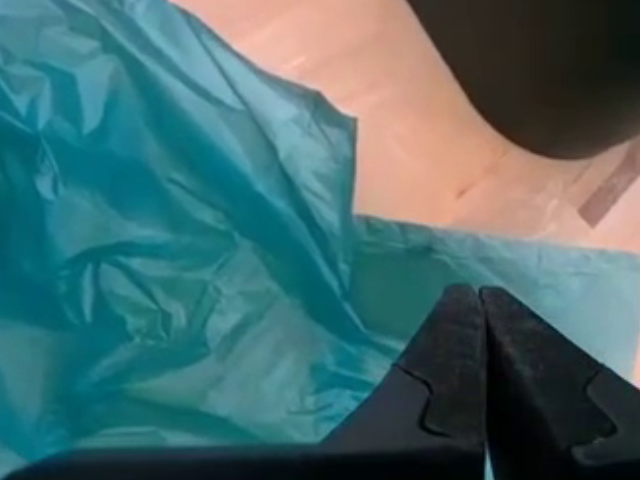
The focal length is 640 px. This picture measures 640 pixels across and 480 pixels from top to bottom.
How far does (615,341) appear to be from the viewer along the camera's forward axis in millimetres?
219

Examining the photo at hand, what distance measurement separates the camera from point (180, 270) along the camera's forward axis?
0.174 meters

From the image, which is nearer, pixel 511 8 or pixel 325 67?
pixel 511 8

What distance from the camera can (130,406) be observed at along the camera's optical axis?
176 millimetres

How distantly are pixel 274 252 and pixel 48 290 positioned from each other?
0.178 ft

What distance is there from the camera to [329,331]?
19.2 cm

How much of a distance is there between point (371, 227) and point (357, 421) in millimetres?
145

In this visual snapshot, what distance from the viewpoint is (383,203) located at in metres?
0.212

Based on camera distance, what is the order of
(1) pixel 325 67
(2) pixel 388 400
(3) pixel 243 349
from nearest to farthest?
(2) pixel 388 400 < (3) pixel 243 349 < (1) pixel 325 67

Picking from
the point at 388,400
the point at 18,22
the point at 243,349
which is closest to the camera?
the point at 388,400

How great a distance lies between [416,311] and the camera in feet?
0.663

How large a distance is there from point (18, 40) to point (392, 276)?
0.118 m

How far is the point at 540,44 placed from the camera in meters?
0.183

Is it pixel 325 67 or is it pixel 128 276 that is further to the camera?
pixel 325 67

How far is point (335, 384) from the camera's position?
0.191 meters

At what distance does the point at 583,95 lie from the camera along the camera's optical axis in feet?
0.604

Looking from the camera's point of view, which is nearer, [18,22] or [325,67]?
[18,22]

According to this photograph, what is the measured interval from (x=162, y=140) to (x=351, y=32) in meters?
0.094

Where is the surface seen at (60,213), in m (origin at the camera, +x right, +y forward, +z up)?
(-0.060, 0.160, 0.007)

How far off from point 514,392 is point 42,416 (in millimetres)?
133

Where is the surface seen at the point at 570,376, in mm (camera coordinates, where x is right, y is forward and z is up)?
(28, 68, -15)

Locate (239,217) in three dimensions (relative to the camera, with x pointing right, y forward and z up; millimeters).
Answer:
(-20, 172, 6)

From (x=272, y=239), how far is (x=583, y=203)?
128 millimetres
